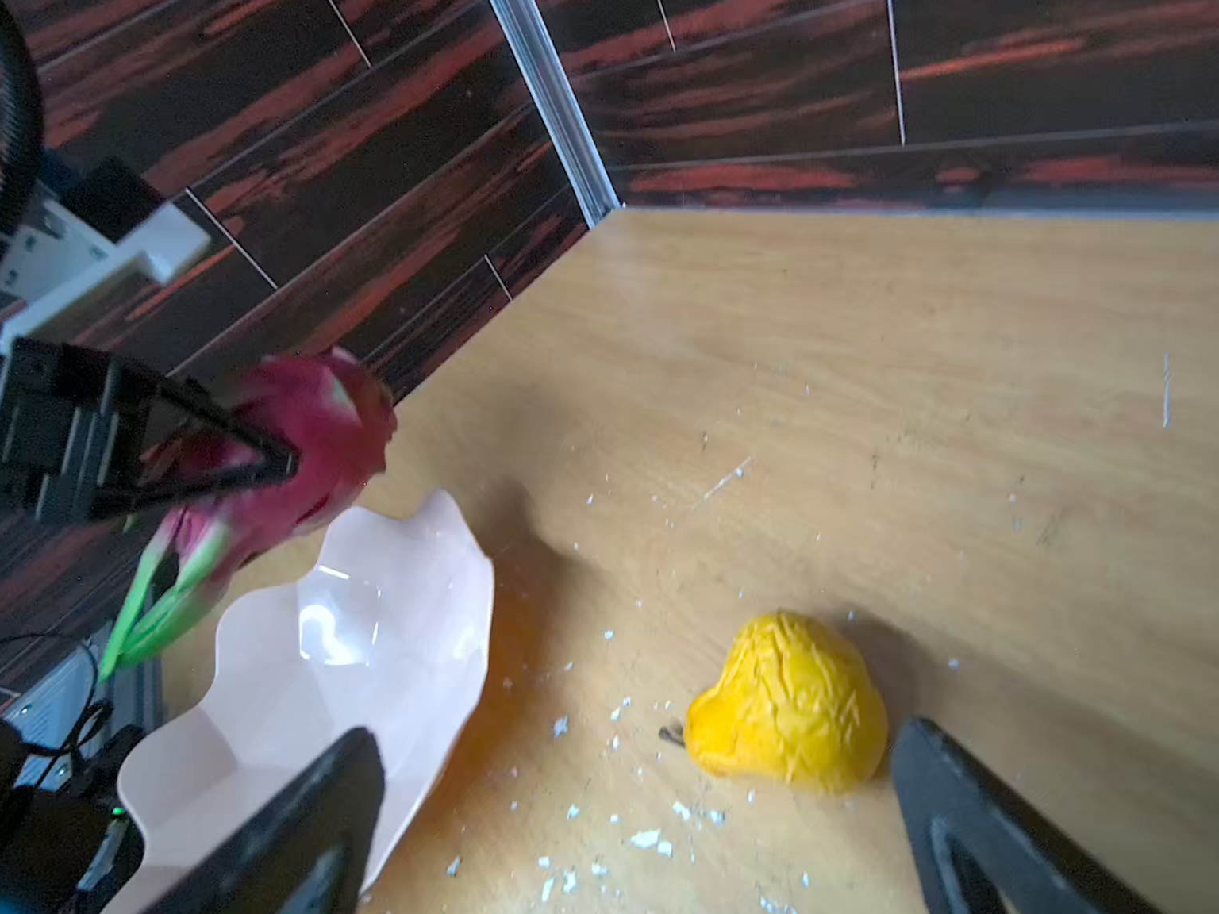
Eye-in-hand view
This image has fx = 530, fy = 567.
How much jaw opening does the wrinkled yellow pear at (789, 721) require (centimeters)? 6.6 cm
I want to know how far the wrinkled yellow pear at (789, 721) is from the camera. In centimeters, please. 19.5 cm
